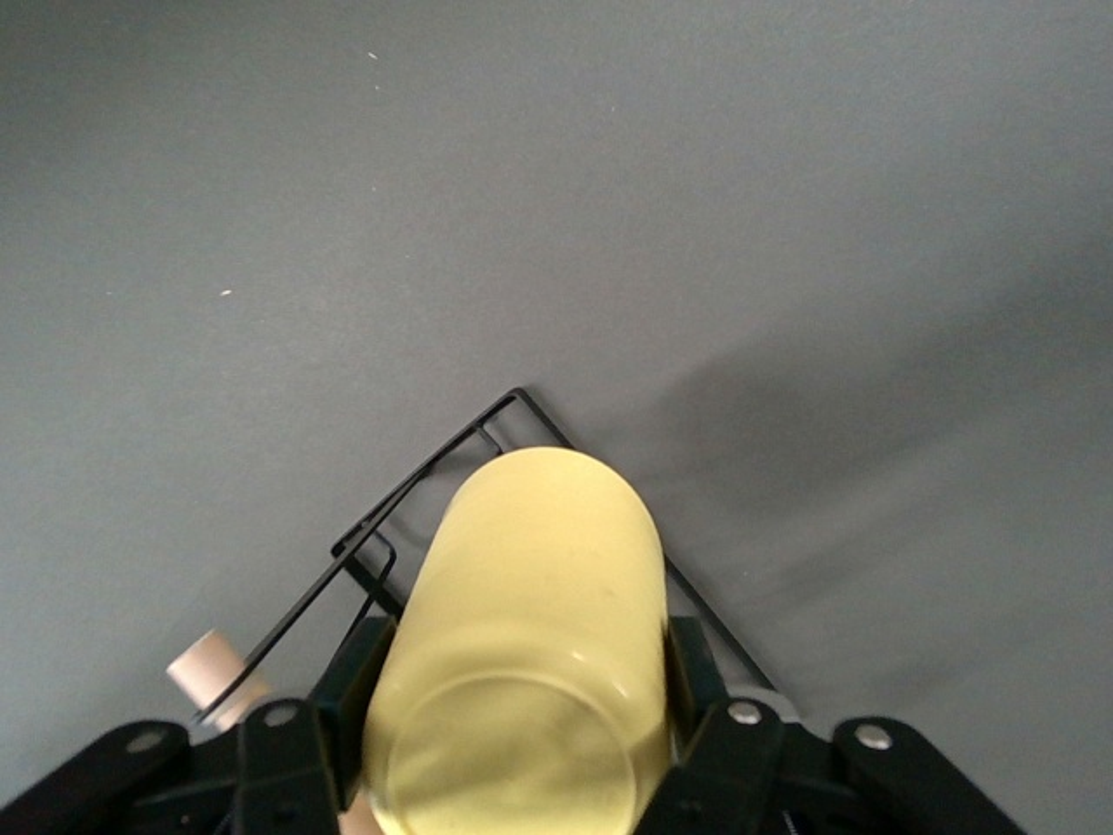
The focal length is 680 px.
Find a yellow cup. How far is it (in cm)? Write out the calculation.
Location: (531, 609)
Endpoints: (393, 641), (663, 641)
Size in the image = 663 - 393 = 270 px
Actual size ≈ 5.5 cm
Depth = focal length * actual size / size in the image = 680 * 5.5 / 270 = 13.9 cm
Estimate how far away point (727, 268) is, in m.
0.30
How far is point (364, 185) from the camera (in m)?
0.30
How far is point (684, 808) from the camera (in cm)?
8.4
